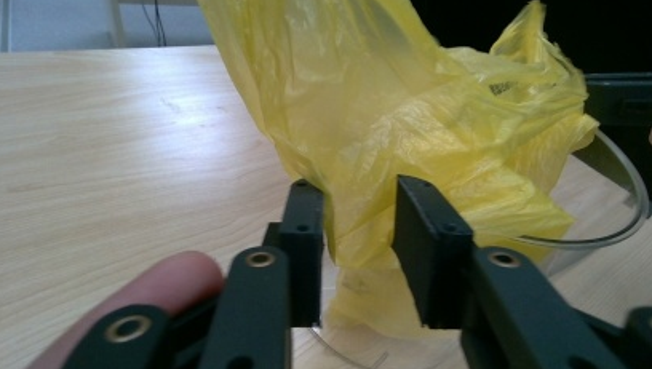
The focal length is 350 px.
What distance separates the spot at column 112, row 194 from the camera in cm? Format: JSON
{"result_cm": 29.0}
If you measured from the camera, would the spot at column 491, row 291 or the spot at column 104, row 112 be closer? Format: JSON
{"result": "spot at column 491, row 291"}
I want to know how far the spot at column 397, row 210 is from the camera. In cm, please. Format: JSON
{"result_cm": 10.6}
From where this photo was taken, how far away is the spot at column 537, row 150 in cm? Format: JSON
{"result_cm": 16.2}
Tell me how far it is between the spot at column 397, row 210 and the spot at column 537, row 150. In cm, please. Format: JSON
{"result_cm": 10.0}
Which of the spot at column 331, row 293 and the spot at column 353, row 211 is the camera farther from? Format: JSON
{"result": "spot at column 331, row 293"}
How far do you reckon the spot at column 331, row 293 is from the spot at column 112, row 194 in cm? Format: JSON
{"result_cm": 19.9}
